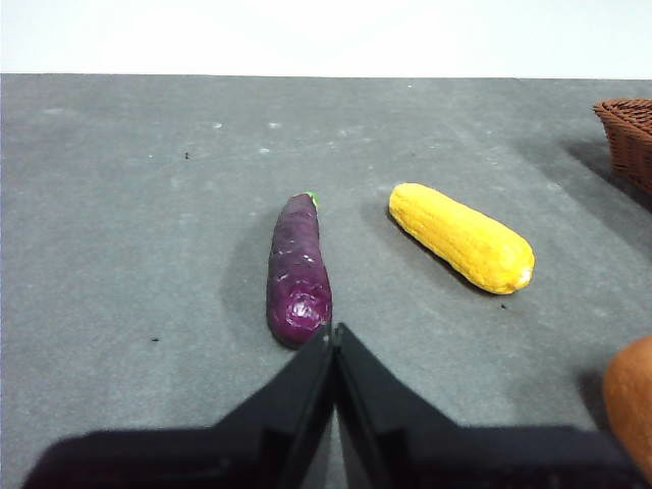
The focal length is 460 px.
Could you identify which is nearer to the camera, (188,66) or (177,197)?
(177,197)

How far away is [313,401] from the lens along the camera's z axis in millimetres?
92

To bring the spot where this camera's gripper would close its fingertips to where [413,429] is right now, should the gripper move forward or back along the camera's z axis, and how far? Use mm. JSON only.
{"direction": "back", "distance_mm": 75}

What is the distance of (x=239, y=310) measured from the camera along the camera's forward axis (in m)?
0.29

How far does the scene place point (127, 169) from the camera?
427mm

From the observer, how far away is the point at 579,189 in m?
0.46

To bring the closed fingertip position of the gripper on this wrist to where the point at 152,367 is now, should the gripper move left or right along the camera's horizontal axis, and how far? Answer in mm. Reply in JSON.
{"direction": "left", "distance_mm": 96}

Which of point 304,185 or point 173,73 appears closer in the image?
point 304,185

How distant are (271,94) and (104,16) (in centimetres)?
23.9

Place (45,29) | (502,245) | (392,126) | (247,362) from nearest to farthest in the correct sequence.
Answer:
(247,362)
(502,245)
(392,126)
(45,29)

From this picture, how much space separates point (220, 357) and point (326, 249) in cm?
12.3

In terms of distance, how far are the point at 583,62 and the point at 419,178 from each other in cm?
55.0

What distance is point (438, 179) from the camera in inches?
17.97

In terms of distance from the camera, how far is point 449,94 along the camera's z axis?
26.87 inches

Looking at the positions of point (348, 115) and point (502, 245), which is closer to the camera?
point (502, 245)

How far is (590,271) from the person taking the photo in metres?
0.35

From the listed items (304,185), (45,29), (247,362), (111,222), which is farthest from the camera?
(45,29)

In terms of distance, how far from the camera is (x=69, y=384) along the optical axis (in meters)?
0.23

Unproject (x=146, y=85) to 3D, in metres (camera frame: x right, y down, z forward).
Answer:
(-0.253, -0.216, 0.627)

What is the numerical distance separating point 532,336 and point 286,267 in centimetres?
15.6

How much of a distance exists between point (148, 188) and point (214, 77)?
1.092 ft

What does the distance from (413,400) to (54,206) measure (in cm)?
37.1

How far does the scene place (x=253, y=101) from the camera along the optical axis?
605 mm

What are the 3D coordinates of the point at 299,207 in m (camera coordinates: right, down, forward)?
(-0.025, -0.028, 0.337)

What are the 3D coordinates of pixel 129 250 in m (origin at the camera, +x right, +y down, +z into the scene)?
(-0.144, 0.004, 0.328)

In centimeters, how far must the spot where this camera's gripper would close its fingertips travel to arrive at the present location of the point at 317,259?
15.0

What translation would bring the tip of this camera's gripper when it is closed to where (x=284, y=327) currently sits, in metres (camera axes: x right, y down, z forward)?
(-0.026, 0.017, 0.113)
